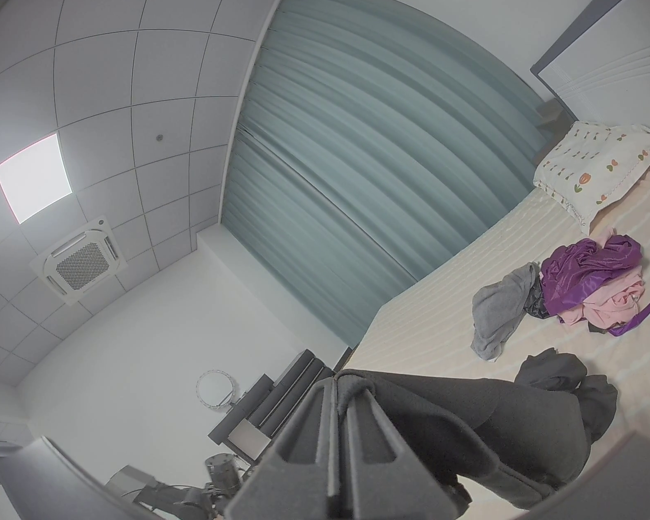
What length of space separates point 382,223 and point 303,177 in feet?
2.92

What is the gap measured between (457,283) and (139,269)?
3.55 meters

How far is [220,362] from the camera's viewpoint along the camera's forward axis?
8.222 ft

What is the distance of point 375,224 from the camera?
6.104ft

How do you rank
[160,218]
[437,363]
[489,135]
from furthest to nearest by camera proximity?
[160,218]
[489,135]
[437,363]

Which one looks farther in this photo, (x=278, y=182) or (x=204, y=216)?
(x=204, y=216)

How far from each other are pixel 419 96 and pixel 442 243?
112.4 cm

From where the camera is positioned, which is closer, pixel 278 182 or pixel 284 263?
pixel 278 182

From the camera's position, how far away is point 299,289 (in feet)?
9.81

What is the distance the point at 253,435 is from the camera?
1982mm

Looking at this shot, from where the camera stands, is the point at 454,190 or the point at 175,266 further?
the point at 175,266

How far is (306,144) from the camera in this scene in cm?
183.8

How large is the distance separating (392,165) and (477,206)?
71.4 centimetres

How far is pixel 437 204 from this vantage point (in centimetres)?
148.5

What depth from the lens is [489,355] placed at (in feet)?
1.47

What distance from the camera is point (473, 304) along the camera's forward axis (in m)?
0.57

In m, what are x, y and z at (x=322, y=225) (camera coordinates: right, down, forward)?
(-0.022, -0.361, 2.193)

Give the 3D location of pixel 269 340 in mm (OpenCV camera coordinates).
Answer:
(-814, 1165, 2948)

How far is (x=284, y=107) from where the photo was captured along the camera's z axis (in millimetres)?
1761

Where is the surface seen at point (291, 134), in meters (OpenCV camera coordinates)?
(-0.327, -1.201, 1.869)

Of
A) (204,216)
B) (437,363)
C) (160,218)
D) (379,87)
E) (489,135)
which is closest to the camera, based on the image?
(437,363)

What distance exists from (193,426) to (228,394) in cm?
62.1

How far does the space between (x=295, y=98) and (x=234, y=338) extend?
9.688 ft
